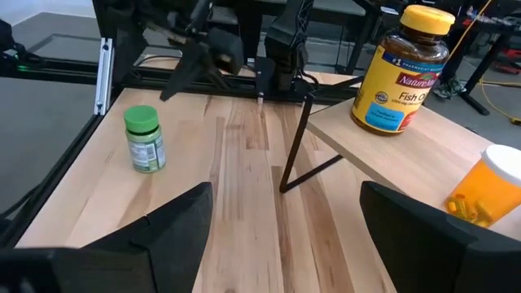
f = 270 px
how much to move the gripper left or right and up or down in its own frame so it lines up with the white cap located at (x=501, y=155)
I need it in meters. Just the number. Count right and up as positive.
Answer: (+0.186, -0.028)
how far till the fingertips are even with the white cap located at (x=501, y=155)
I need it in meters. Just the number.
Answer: 0.107
